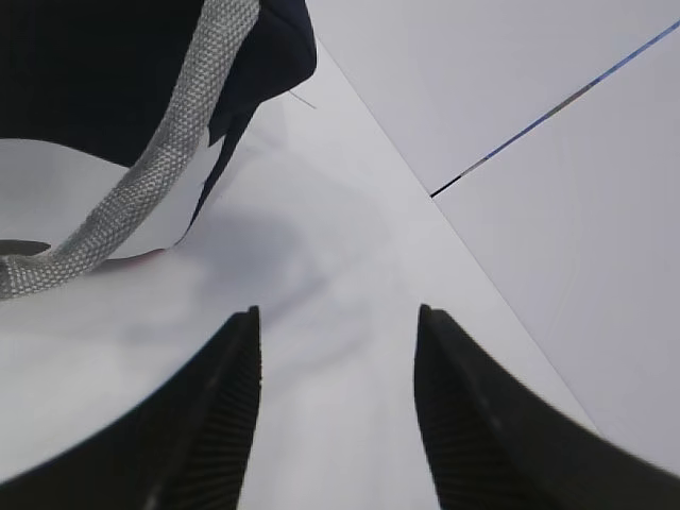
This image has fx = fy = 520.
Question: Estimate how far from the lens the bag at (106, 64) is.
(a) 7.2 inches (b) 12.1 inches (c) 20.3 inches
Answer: (a) 7.2 inches

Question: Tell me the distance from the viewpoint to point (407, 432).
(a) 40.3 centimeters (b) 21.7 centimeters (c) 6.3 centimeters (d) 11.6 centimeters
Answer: (a) 40.3 centimeters

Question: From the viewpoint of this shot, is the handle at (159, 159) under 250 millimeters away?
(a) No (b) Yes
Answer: (b) Yes

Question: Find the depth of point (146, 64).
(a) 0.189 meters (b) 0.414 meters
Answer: (a) 0.189 meters

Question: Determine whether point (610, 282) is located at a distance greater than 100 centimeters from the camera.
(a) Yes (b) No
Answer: (b) No

